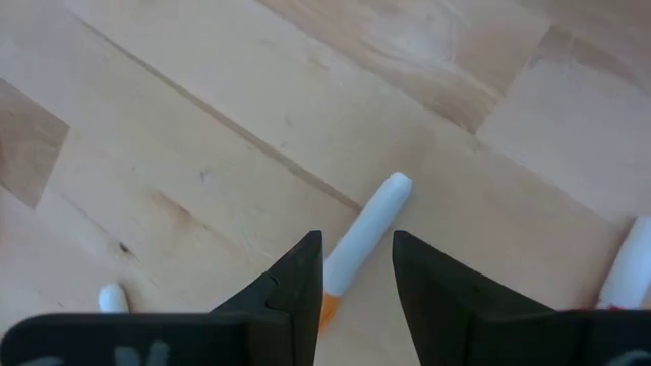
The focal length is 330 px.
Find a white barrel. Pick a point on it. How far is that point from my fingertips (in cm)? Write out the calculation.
Where the fingertips would meet: pixel (358, 240), depth: about 10.9 cm
White barrel: pixel (344, 260), depth: about 12.0 cm
Forward = object depth - fingertip depth = 12.0 - 10.9 = 1.1 cm
Right of the fingertips: about -0.4 cm
Down from the fingertips: about 0.9 cm
Total distance = sqrt(forward^2 + right^2 + down^2) = sqrt(1.1^2 + (-0.4)^2 + 0.9^2) = 1.5 cm
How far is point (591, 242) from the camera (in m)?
0.112
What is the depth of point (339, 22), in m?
0.120
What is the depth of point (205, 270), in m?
0.142
